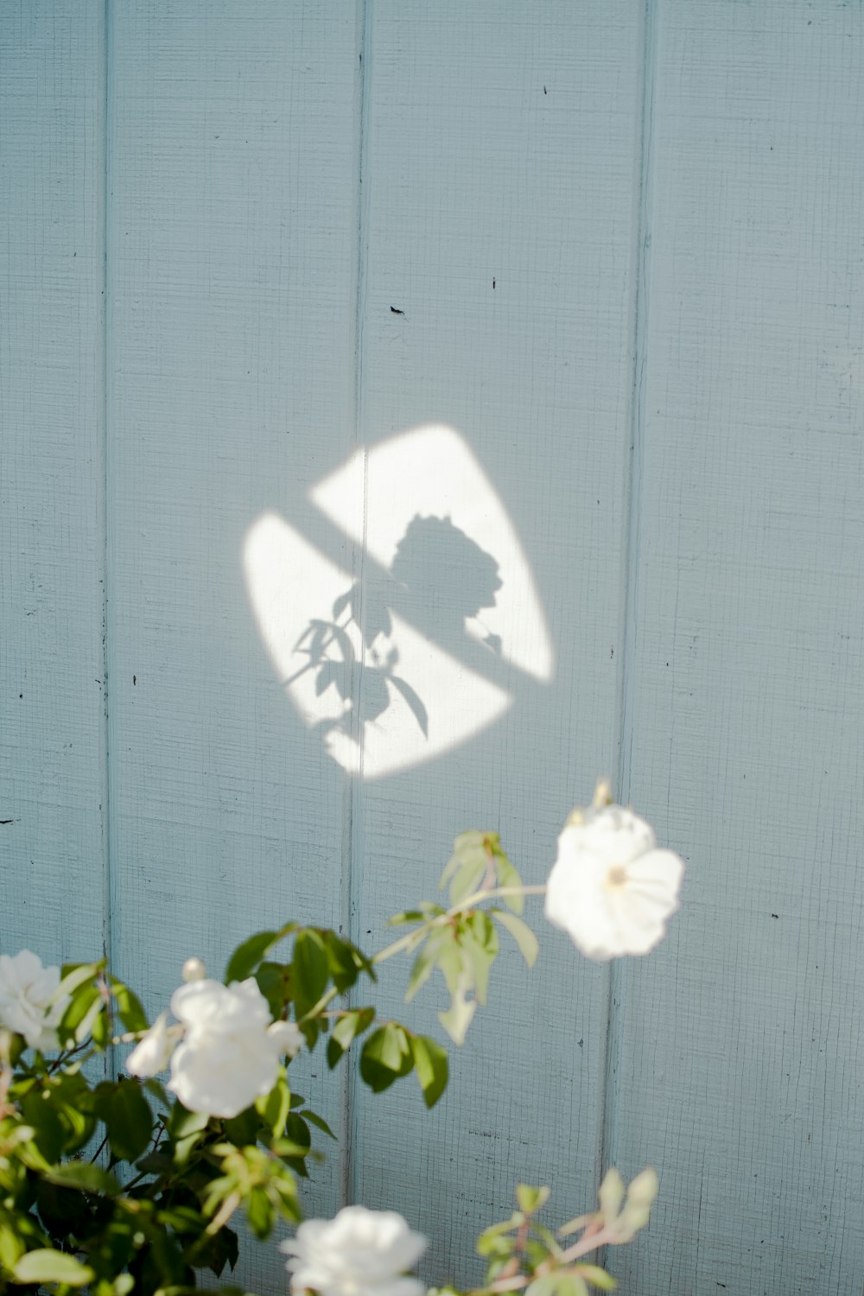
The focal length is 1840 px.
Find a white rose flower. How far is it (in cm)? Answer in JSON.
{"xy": [612, 883], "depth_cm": 105.8}
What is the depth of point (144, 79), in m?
1.475
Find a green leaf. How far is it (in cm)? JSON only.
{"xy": [478, 949], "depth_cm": 110.4}
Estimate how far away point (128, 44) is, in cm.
147.7
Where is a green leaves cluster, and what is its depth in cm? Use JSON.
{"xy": [467, 927], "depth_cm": 111.7}
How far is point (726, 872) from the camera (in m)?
1.401
